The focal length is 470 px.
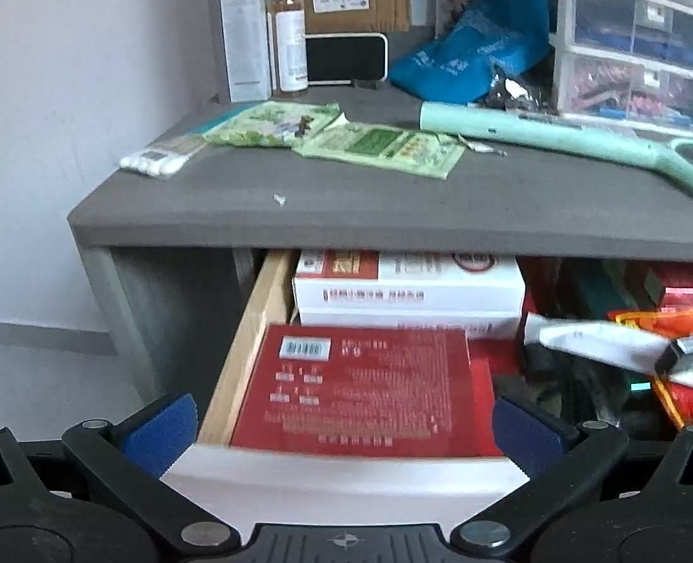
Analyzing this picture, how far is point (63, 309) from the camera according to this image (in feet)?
3.511

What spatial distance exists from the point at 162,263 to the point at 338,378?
22.3cm

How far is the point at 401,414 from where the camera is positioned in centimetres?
22.0

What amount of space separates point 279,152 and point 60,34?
680mm

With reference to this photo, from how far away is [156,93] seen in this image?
2.456 feet

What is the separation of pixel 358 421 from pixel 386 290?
0.350ft

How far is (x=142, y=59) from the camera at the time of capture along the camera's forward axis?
0.712 m

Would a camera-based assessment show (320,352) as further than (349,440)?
Yes

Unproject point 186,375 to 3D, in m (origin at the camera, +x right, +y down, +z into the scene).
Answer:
(-0.163, 0.096, 0.453)

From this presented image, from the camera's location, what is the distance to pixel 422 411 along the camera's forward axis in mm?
220

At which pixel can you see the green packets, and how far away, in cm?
[379,147], 38.2 cm

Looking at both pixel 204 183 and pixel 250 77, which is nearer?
pixel 204 183

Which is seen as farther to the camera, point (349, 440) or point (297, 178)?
point (297, 178)

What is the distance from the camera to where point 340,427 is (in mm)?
215

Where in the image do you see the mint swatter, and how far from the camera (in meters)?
[637,150], 0.344 meters

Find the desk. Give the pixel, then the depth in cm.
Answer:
(353, 200), 30.5 cm

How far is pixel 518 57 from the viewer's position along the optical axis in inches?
19.39

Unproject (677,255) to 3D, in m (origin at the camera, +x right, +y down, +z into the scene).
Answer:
(0.226, -0.018, 0.262)

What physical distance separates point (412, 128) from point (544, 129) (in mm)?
127

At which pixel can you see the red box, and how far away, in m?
[360, 383], 0.237 m

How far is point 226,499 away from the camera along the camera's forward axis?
171mm
